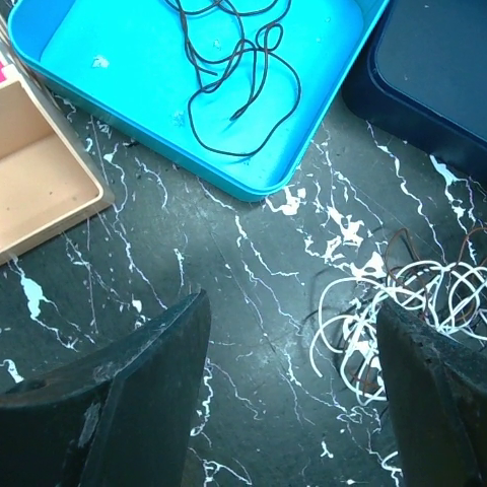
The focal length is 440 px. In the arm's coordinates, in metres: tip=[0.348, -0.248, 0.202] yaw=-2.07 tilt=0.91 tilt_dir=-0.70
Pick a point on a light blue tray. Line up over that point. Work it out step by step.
Light blue tray: pixel (102, 50)
Going straight down, the gripper lands at: (232, 272)
Offset right in the picture ≈ -0.091 m
Offset up in the picture ≈ 0.155 m
Picture right, in the arm's axes = (cos(yaw), sin(yaw)) = (cos(-2.07), sin(-2.07)) = (-0.479, -0.878)
Picture up, in the arm's axes = (-sin(yaw), cos(yaw)) = (0.878, -0.479)
Move = offset right × picture right + offset up × picture up = -0.091 × (-0.479, -0.878) + 0.155 × (0.878, -0.479) = (0.180, 0.006) m
Target = tip + move = (0.348, -0.248) + (0.180, 0.006) = (0.528, -0.242) m
Distance to move = √(0.180² + 0.006²) = 0.180 m
Already lined up (within 0.02 m)? 0.180 ≥ 0.02, so no
